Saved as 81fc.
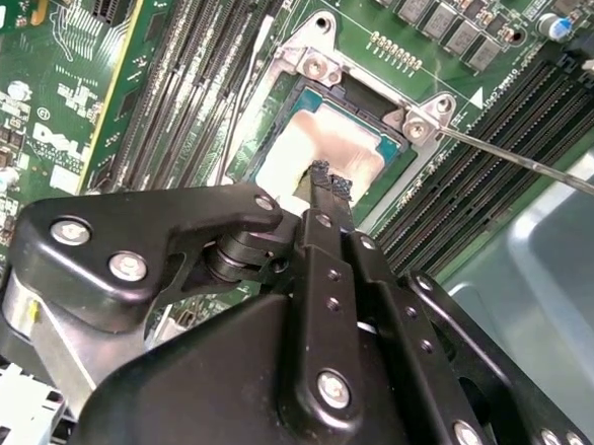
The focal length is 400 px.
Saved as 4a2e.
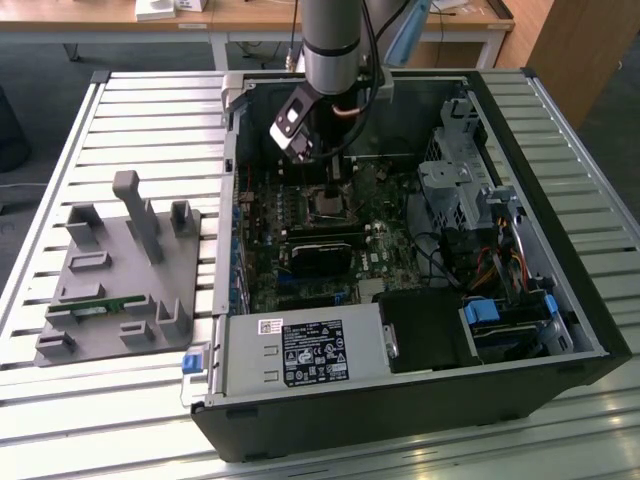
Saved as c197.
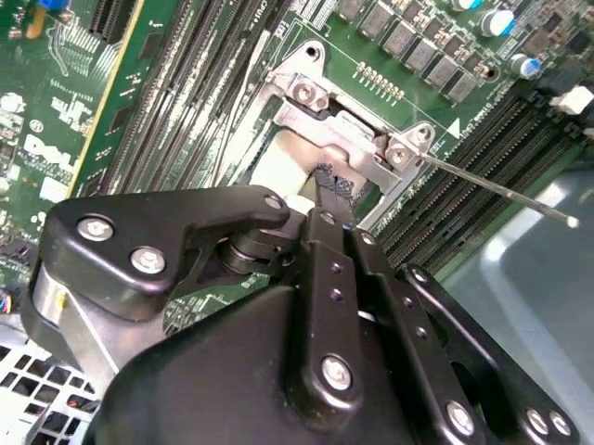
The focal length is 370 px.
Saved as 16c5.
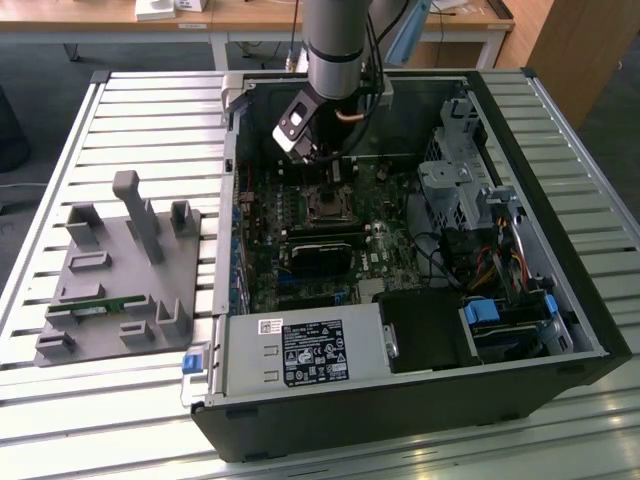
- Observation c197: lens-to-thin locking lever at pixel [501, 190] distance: 109 millimeters
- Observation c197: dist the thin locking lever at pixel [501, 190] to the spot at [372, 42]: 71 millimeters
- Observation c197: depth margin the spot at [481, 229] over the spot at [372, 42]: 38 millimeters
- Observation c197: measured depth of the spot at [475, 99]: 145 millimeters
